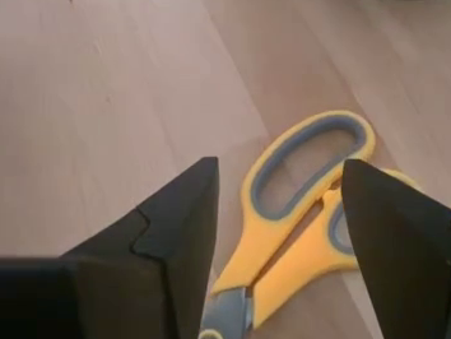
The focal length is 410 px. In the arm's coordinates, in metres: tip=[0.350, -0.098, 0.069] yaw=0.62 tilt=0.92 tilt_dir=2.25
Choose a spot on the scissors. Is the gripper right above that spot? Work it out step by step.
Scissors: pixel (247, 293)
Spot straight below the gripper: (277, 250)
Offset right in the picture ~ -0.012 m
Offset up in the picture ~ -0.016 m
Picture right, in the arm's axes = (cos(yaw), sin(yaw)) = (cos(0.62), sin(0.62)) = (0.814, 0.581)
Picture up, in the arm's axes = (-sin(yaw), cos(yaw)) = (-0.581, 0.814)
Move = offset right * picture right + offset up * picture up = -0.012 * (0.814, 0.581) + (-0.016) * (-0.581, 0.814) = (0.000, -0.020) m
New position = tip + move = (0.350, -0.098) + (0.000, -0.020) = (0.350, -0.118) m
Length of the move = sqrt(0.000**2 + (-0.020)**2) = 0.02000 m
Lined up (within 0.02 m)? 0.02000 >= 0.02, so no
